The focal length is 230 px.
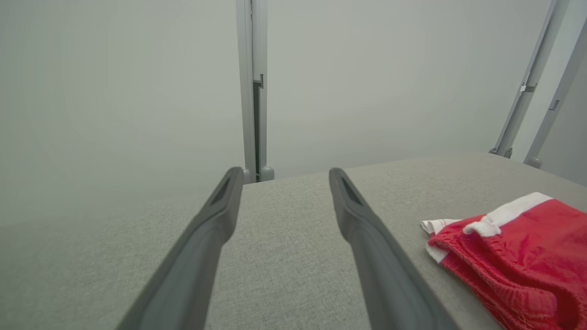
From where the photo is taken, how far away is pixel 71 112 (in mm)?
452

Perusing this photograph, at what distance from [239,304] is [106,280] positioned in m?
0.124

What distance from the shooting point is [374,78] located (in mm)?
653

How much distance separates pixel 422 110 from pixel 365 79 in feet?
0.886

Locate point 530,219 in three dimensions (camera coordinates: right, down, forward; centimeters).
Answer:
(24.8, 6.3, 22.3)

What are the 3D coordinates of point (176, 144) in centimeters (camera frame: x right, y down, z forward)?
(-28.9, -3.7, 55.1)

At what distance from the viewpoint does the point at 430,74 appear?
2.332ft

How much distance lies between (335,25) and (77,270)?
64.4 cm

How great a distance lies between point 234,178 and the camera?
0.307 ft

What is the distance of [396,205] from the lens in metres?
0.300

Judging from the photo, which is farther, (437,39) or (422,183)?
(437,39)

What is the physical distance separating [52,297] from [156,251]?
8.3cm

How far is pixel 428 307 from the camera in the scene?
52mm

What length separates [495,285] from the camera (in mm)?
165

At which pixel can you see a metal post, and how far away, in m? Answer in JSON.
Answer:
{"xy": [247, 92], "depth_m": 0.560}

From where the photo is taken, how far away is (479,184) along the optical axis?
1.189 ft

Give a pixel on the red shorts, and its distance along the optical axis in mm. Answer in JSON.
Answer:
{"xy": [518, 256], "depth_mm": 185}

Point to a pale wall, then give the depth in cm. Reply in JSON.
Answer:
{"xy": [115, 92], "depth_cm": 46.5}

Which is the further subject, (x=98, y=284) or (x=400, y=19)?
(x=400, y=19)

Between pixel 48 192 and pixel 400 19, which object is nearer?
pixel 48 192
